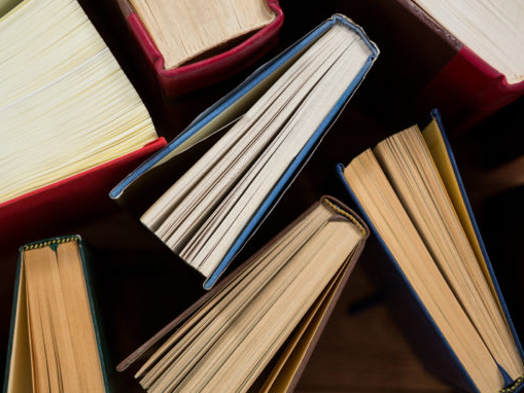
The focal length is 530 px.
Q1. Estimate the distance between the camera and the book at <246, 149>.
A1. roughly 22.6 centimeters

